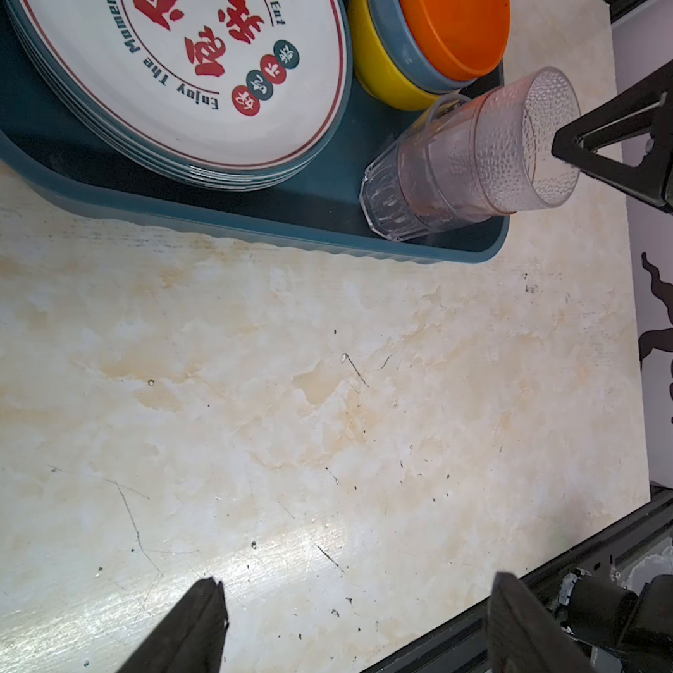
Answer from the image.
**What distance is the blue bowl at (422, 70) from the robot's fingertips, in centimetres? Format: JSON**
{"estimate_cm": 32}

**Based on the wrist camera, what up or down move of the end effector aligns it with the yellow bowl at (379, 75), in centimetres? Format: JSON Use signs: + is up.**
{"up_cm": 12}

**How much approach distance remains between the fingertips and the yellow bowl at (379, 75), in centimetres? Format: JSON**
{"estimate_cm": 31}

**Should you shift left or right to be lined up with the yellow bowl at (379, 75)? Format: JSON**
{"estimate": "right"}

